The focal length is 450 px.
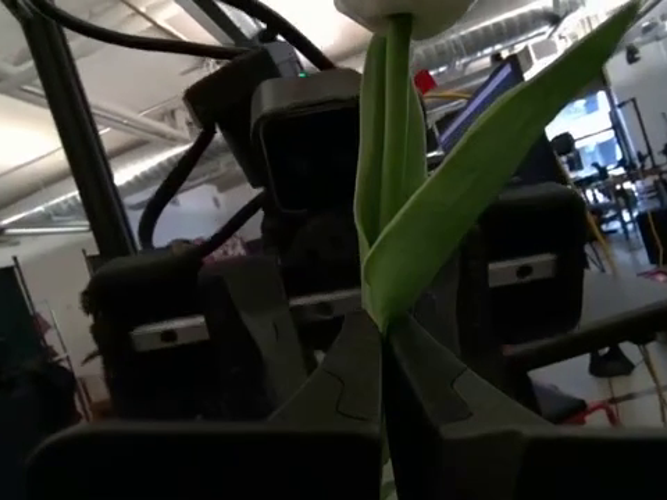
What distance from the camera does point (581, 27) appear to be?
4337 millimetres

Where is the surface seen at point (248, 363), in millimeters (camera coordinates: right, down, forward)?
(-27, 36, 145)

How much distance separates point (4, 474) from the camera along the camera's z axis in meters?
1.976

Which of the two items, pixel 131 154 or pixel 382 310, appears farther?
pixel 131 154

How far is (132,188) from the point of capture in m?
4.593

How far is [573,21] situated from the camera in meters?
4.326

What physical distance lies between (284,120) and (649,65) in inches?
220.47

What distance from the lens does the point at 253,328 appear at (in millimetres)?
146

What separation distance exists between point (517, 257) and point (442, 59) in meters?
4.817

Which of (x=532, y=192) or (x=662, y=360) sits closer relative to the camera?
(x=532, y=192)

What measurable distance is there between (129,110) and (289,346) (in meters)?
4.703

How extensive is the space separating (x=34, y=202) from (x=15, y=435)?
10.751 feet

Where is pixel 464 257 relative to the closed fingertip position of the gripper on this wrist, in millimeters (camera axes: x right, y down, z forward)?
(35, -16, 50)

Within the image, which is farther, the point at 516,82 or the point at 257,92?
the point at 516,82

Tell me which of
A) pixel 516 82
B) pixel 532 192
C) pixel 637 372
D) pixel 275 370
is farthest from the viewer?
pixel 637 372

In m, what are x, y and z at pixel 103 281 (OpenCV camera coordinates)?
(-0.083, 0.011, 0.163)

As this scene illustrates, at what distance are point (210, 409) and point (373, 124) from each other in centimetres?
13.3

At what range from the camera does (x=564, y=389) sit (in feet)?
8.361

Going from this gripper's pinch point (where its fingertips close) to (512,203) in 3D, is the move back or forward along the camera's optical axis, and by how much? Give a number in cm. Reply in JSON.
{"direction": "forward", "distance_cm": 6.0}

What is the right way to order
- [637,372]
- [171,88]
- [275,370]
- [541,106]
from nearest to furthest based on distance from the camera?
1. [541,106]
2. [275,370]
3. [637,372]
4. [171,88]

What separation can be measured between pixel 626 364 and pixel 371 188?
121.65 inches

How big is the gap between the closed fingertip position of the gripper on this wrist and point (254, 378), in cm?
5.4

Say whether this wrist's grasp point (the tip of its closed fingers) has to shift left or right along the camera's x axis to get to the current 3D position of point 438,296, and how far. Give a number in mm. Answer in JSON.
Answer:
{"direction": "right", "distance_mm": 21}

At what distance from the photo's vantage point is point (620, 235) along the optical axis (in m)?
4.298

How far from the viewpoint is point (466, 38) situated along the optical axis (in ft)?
14.341

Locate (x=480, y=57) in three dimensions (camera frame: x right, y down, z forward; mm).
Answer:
(1470, -1932, 4506)

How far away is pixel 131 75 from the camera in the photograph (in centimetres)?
374.9
